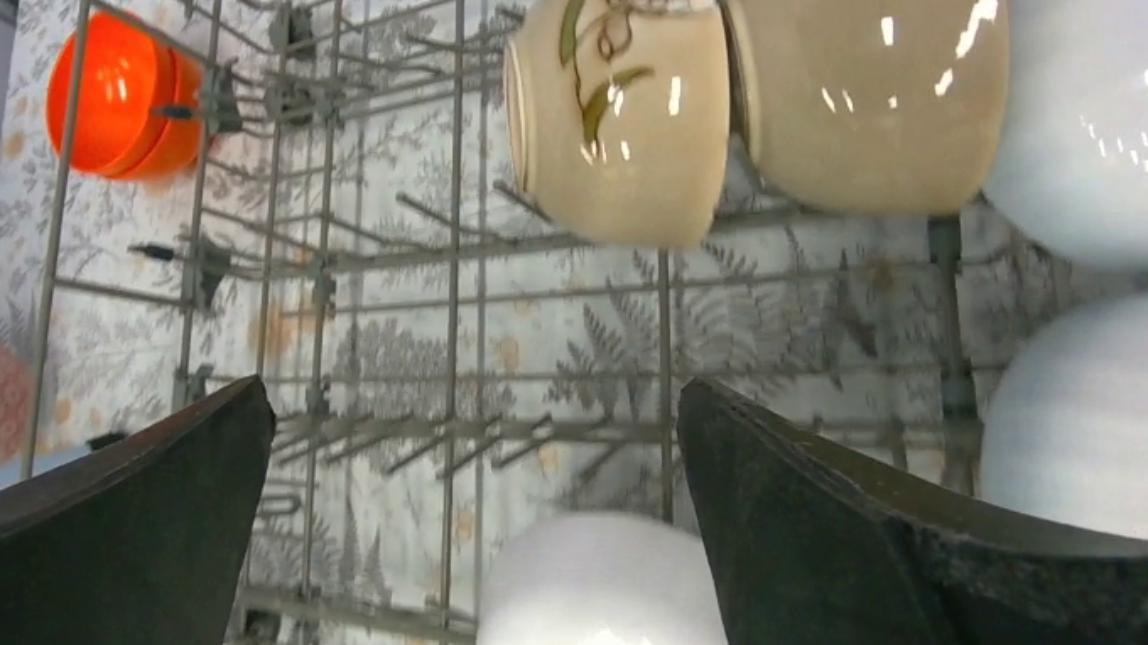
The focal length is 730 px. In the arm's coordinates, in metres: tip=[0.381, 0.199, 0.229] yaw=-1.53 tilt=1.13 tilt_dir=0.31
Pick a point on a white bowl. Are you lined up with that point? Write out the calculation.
White bowl: at (601, 623)
Where the gripper would land if lowered vertically: (715, 417)
Offset right in the picture ~ -0.011 m
Offset up in the picture ~ -0.066 m
Picture right, in the arm's axes = (cos(yaw), sin(yaw)) = (cos(-1.53), sin(-1.53)) = (0.041, -0.999)
Picture up, in the arm's axes = (-sin(yaw), cos(yaw)) = (0.999, 0.041)
Move = offset right * picture right + offset up * picture up = -0.011 * (0.041, -0.999) + (-0.066) * (0.999, 0.041) = (-0.066, 0.008) m
Target = tip + move = (0.381, 0.199) + (-0.066, 0.008) = (0.315, 0.207) m
Distance to move = sqrt((-0.066)**2 + 0.008**2) = 0.066 m
Lined up (within 0.02 m)? 0.066 >= 0.02, so no
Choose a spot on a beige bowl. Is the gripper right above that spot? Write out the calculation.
Beige bowl: at (615, 54)
Where the gripper would land if lowered vertically: (715, 417)
Offset right in the picture ~ 0.007 m, ignoring height (the point only appears left of the landing spot because of the viewpoint)
Offset up in the picture ~ 0.112 m
Picture right, in the arm's axes = (cos(yaw), sin(yaw)) = (cos(-1.53), sin(-1.53)) = (0.041, -0.999)
Picture up, in the arm's axes = (-sin(yaw), cos(yaw)) = (0.999, 0.041)
Move = offset right * picture right + offset up * picture up = 0.007 * (0.041, -0.999) + 0.112 * (0.999, 0.041) = (0.112, -0.002) m
Target = tip + move = (0.381, 0.199) + (0.112, -0.002) = (0.493, 0.197) m
Distance to move = sqrt(0.112**2 + (-0.002)**2) = 0.112 m
Lined up (within 0.02 m)? 0.112 >= 0.02, so no
